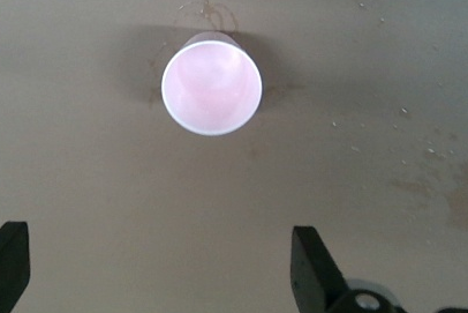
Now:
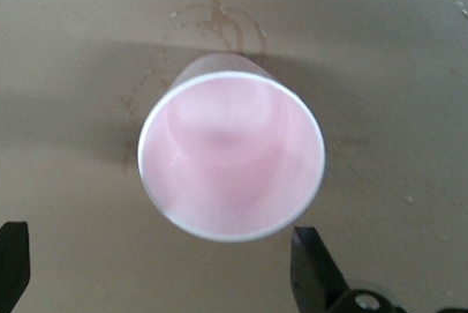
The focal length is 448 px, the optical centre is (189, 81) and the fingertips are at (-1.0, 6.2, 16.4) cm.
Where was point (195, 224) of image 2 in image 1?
[193, 126]
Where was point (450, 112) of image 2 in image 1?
[355, 67]
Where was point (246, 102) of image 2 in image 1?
[224, 60]
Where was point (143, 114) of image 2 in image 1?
[162, 69]
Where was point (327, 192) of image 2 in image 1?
[279, 119]
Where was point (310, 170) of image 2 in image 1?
[256, 95]
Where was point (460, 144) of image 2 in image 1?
[363, 88]
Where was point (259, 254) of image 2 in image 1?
[236, 157]
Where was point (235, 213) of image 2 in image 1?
[216, 121]
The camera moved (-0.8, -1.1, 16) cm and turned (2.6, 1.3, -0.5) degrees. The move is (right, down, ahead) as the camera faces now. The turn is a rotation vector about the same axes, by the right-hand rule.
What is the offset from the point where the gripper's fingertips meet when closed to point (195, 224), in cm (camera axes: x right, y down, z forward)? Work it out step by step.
Same point in image 1: (193, 126)
Lens distortion: small
Without the rotation = (193, 126) rotated by (-2.6, -1.3, 0.5) degrees = (182, 147)
Disparity in y = 147 - 224 = -77 px
Pixels from centre = 147 - 81 = 66 px
Depth = (focal length * move down - pixels from centre * move ahead) / disparity = (448 * (-1.1) - 66 * 16) / (-77) = (-492.8 - 1056) / (-77) = -1548.8 / (-77) = 20.1 cm
Right of the camera = (x - centre x) * depth / focal length = (195 - 189) * 20.1 / 448 = 0.3 cm
Down from the camera = (y - centre y) * depth / focal length = (224 - 81) * 20.1 / 448 = 6.4 cm
Offset = (right, down, depth) - fingertips = (0.3, 6.4, 20.1) - (-1.0, 6.2, 16.4) = (1.3, 0.2, 3.7) cm
Between the fingers? no
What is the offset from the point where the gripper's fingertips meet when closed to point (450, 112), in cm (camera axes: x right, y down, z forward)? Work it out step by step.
Same point in image 1: (355, 67)
Lens distortion: small
Without the rotation = (355, 67) rotated by (-2.6, -1.3, 0.5) degrees = (344, 89)
Disparity in x = 344 - 450 = -106 px
Pixels from centre = 344 - 189 = 155 px
Depth = (focal length * move right - pixels from centre * move ahead) / disparity = (448 * (-0.8) - 155 * 16) / (-106) = (-358.4 - 2480) / (-106) = -2838.4 / (-106) = 26.8 cm
Right of the camera ≈ 15.8 cm
Down from the camera ≈ 1.9 cm
Offset = (right, down, depth) - fingertips = (15.8, 1.9, 26.8) - (-1.0, 6.2, 16.4) = (16.8, -4.3, 10.4) cm
Between the fingers? no
